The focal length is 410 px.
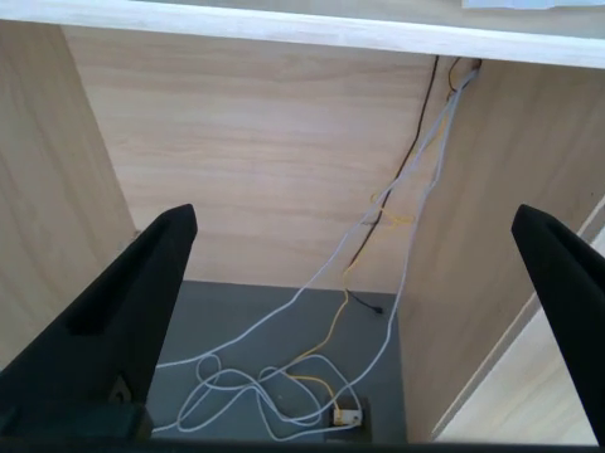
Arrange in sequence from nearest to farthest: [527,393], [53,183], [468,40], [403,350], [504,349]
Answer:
[468,40] → [504,349] → [527,393] → [53,183] → [403,350]

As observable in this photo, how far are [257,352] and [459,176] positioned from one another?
27.18 inches

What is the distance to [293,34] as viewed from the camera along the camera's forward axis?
0.275 meters

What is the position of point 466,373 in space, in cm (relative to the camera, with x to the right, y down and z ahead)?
(26.8, 23.9, 67.3)

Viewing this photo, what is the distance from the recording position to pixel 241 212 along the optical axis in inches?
42.48

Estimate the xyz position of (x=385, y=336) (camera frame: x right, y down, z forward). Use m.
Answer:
(0.229, 0.305, 1.155)

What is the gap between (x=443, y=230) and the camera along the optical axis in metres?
0.852

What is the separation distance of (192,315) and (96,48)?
701 mm

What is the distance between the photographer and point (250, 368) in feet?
3.639

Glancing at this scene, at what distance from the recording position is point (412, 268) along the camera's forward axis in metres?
1.069

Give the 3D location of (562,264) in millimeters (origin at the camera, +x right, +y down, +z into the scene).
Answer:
(64, 10, 101)

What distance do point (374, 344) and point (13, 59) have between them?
97.6 centimetres

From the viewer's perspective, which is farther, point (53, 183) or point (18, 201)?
point (53, 183)

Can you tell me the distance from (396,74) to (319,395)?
2.525ft

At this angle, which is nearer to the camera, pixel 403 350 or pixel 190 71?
pixel 190 71

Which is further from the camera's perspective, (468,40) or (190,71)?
(190,71)

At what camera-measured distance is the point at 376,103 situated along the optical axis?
0.842 meters

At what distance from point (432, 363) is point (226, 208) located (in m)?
0.599

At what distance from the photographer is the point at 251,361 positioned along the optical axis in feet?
3.672

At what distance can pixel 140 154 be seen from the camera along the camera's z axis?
3.230ft

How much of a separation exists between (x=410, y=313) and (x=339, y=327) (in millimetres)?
209

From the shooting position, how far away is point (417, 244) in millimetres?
1041

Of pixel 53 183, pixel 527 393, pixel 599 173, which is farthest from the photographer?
pixel 53 183
